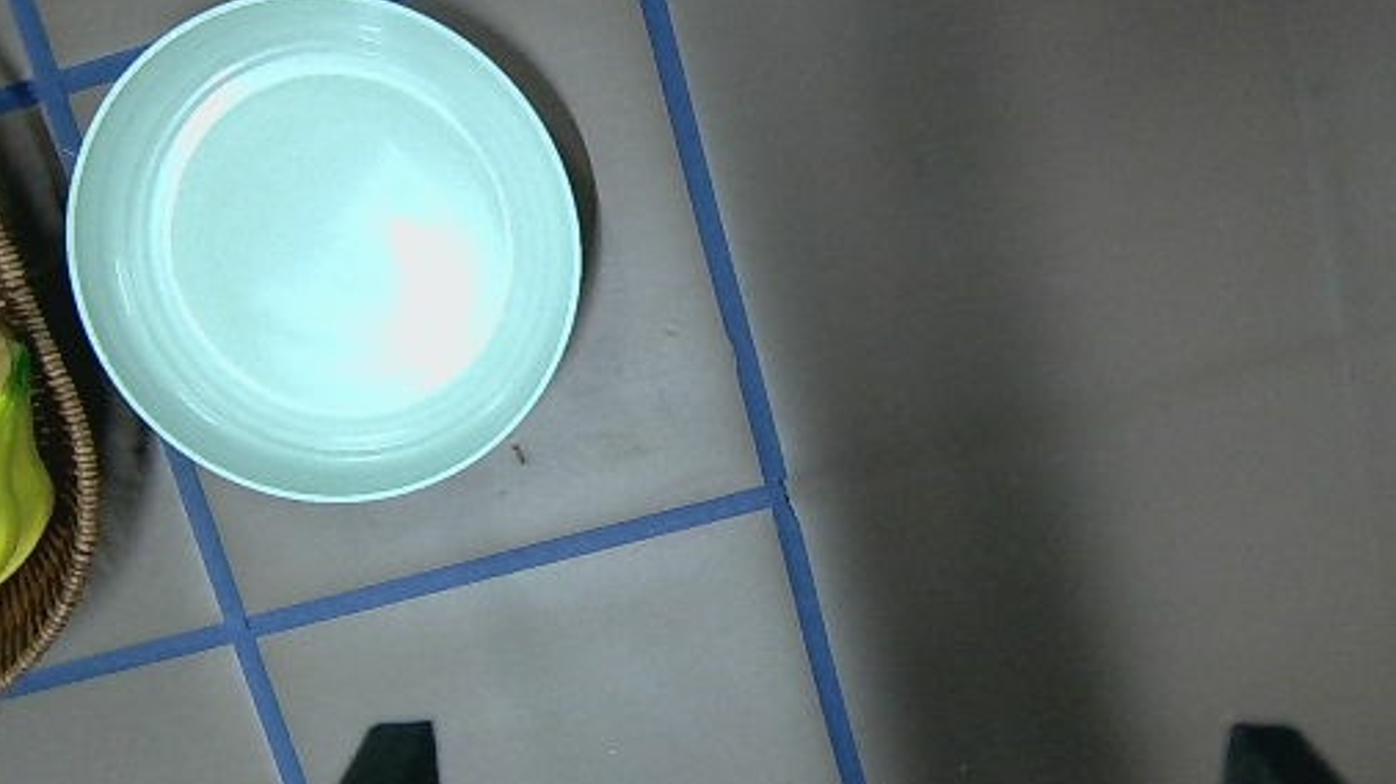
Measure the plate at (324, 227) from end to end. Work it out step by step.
Physical size ≈ 19.6 cm
Opposite edges: (137, 60), (508, 431)
Size in pixels = sqrt((508 - 137)^2 + (431 - 60)^2) = 525 px
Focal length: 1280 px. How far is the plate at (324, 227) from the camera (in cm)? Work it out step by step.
Depth = focal length * physical size / size in pixels = 1280 * 19.6 / 525 = 47.8 cm
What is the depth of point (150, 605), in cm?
53.7
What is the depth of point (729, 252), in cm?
51.2
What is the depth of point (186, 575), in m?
0.535
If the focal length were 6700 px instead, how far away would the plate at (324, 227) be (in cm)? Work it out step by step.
Depth = focal length * physical size / size in pixels = 6700 * 19.6 / 525 = 250.1 cm
